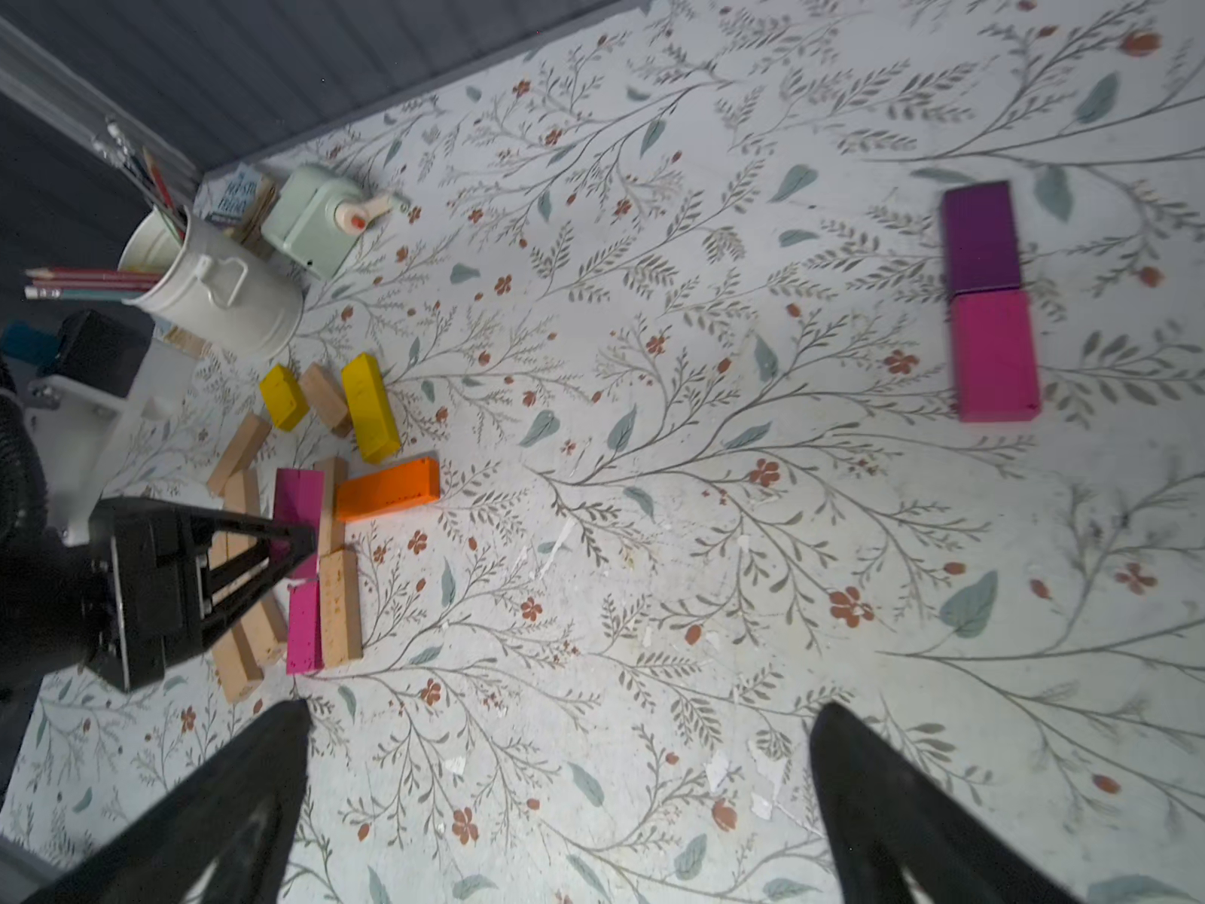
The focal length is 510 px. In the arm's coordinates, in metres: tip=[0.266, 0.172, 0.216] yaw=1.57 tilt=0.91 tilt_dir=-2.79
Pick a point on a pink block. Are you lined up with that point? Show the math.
Pink block: pixel (994, 352)
Where the gripper would land, going straight down: (721, 683)
Offset right in the image: about 0.148 m
Offset up in the image: about 0.144 m
Image right, in the arm's axes = (cos(yaw), sin(yaw)) = (cos(1.57), sin(1.57)) = (0.001, 1.000)
Image up, in the arm's axes = (-sin(yaw), cos(yaw)) = (-1.000, 0.001)
Move = offset right * image right + offset up * image up = 0.148 * (0.001, 1.000) + 0.144 * (-1.000, 0.001) = (-0.144, 0.148) m
Target = tip + move = (0.266, 0.172) + (-0.144, 0.148) = (0.122, 0.320) m
Length of the move = sqrt((-0.144)^2 + 0.148^2) = 0.206 m
Lined up (within 0.02 m)? 0.206 >= 0.02, so no
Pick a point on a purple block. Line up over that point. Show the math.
Purple block: pixel (979, 227)
Where the gripper would land, going straight down: (721, 683)
Offset right in the image: about 0.157 m
Offset up in the image: about 0.211 m
Image right, in the arm's axes = (cos(yaw), sin(yaw)) = (cos(1.57), sin(1.57)) = (0.001, 1.000)
Image up, in the arm's axes = (-sin(yaw), cos(yaw)) = (-1.000, 0.001)
Move = offset right * image right + offset up * image up = 0.157 * (0.001, 1.000) + 0.211 * (-1.000, 0.001) = (-0.211, 0.157) m
Target = tip + move = (0.266, 0.172) + (-0.211, 0.157) = (0.055, 0.329) m
Length of the move = sqrt((-0.211)^2 + 0.157^2) = 0.263 m
Lined up already (within 0.02 m)? 0.263 >= 0.02, so no
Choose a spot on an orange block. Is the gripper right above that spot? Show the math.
Orange block: pixel (401, 487)
Where the gripper would land, going straight down: (721, 683)
Offset right in the image: about -0.218 m
Offset up in the image: about 0.120 m
Image right, in the arm's axes = (cos(yaw), sin(yaw)) = (cos(1.57), sin(1.57)) = (0.001, 1.000)
Image up, in the arm's axes = (-sin(yaw), cos(yaw)) = (-1.000, 0.001)
Move = offset right * image right + offset up * image up = -0.218 * (0.001, 1.000) + 0.120 * (-1.000, 0.001) = (-0.120, -0.218) m
Target = tip + move = (0.266, 0.172) + (-0.120, -0.218) = (0.146, -0.046) m
Length of the move = sqrt((-0.120)^2 + (-0.218)^2) = 0.249 m
Lined up (within 0.02 m)? 0.249 >= 0.02, so no
